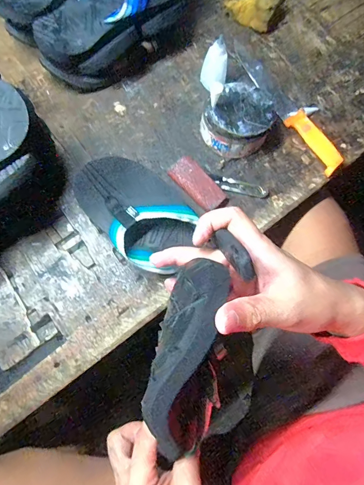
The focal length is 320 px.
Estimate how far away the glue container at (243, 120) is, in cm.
48.0
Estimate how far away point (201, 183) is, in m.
0.459
